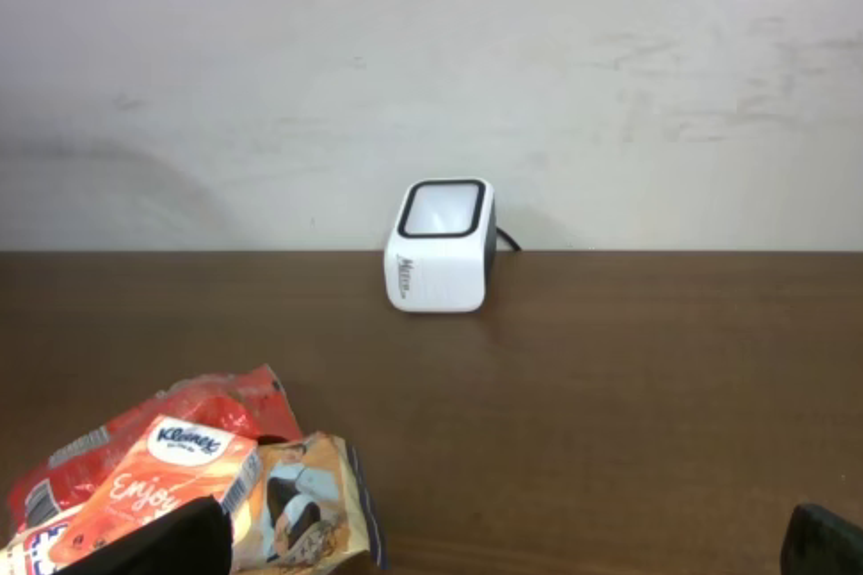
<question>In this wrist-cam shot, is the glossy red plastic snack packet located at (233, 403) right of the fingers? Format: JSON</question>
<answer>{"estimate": false}</answer>
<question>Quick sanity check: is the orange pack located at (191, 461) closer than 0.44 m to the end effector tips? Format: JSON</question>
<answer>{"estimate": true}</answer>
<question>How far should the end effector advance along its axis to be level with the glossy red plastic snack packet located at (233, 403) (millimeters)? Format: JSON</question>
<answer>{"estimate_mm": 213}</answer>
